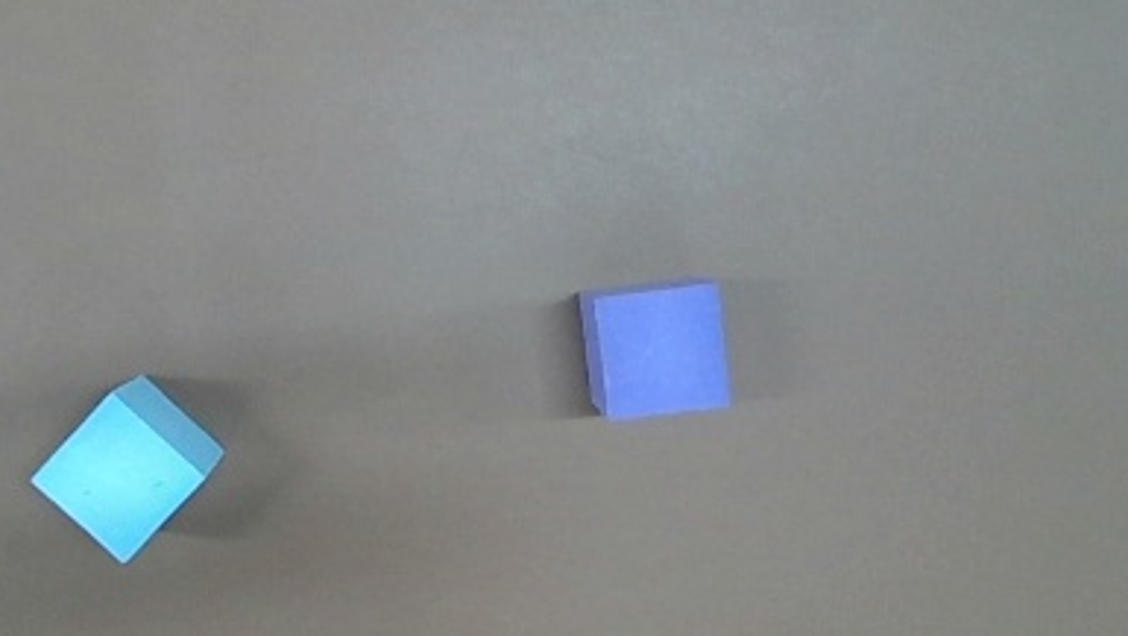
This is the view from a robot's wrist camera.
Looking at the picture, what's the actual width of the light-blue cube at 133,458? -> 71 millimeters.
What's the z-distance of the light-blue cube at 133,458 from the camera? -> 540 millimeters.
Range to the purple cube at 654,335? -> 534 millimeters.
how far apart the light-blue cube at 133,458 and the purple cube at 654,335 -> 254 millimeters.
